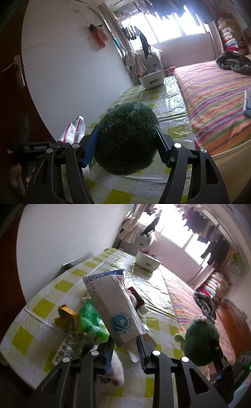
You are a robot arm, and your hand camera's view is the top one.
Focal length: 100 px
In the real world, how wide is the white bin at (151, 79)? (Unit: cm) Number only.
11.7

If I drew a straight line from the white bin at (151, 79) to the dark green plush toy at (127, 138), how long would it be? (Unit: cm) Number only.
72.0

